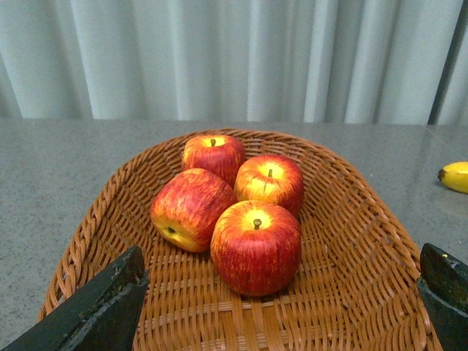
What side-to-side motion aligns the claw with the banana, in m? Roughly is fine. Answer in a sentence.
In the left-right direction, the banana is displaced from the claw by 0.26m right.
My fingers need to get to the basket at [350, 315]. Left or right, up or down, forward or back, by how much each, in m? Roughly is fine. Answer in a sentence.
The three-part move needed to put the fingertips on the basket is 0.07m right, 0.14m down and 0.08m forward.
Along the approach vector, what's the offset from the TCP to the banana, in m? Roughly is fine. Answer in a sentence.
The approach depth from the fingertips to the banana is about 0.27m.
